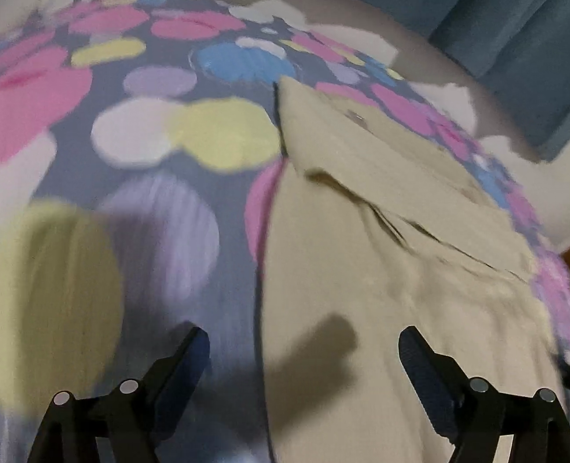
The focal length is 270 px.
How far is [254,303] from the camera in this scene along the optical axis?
127 mm

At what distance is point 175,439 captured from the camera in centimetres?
7.6

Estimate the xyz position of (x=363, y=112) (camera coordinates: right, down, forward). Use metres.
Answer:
(0.104, -0.165, 0.335)

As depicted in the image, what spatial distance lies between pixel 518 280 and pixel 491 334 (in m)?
0.167

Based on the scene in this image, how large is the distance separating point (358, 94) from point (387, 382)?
0.391 meters

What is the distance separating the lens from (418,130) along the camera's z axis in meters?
0.406

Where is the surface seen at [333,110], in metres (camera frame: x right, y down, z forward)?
(0.055, -0.145, 0.297)

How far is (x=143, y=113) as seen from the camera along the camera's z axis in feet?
0.570

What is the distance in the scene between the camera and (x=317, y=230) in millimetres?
169

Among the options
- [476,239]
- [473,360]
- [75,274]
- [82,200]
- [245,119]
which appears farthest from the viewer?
[476,239]

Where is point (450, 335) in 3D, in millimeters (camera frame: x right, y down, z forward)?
(119, 73, 158)

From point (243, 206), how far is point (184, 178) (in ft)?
0.135

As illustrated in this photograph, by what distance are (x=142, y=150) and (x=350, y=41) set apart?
0.678 metres

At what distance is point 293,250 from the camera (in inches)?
6.01

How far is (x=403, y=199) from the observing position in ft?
0.783

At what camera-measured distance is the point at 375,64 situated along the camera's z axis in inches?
22.39

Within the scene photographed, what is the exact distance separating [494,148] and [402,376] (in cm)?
108.0

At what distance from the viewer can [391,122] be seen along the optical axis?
362 mm

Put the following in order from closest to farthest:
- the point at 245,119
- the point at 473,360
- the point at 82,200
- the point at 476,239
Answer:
the point at 82,200
the point at 473,360
the point at 245,119
the point at 476,239

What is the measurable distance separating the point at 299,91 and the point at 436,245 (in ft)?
0.736

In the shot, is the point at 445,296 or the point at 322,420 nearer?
the point at 322,420

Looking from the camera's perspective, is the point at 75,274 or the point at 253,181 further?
the point at 253,181

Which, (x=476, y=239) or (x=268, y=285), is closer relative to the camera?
(x=268, y=285)
